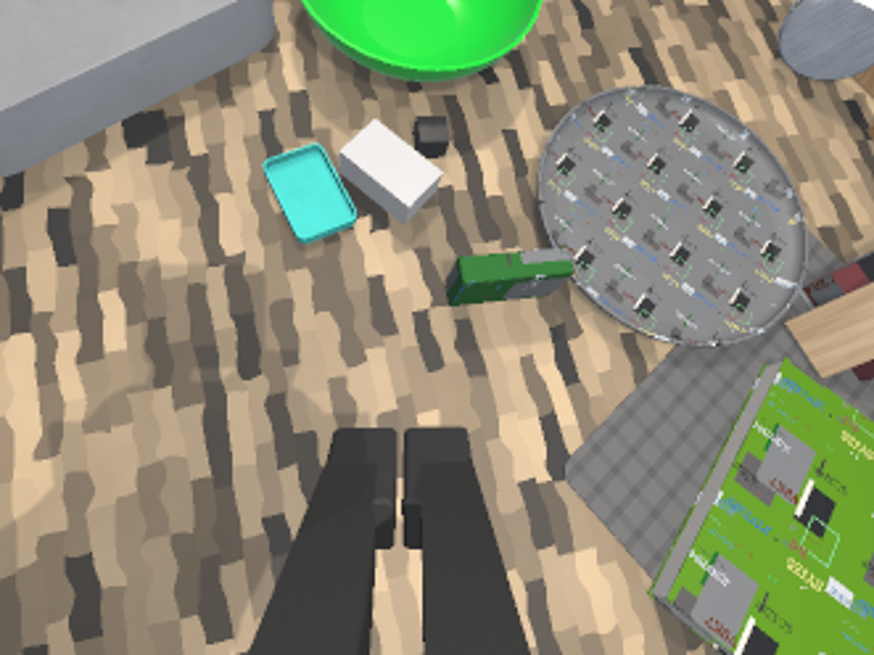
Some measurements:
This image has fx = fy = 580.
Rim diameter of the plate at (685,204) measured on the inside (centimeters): 21.9
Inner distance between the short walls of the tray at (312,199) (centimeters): 6.5
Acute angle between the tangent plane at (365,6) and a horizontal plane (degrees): 4
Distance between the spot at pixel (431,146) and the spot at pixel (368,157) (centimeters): 5.4
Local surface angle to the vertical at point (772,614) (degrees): 90
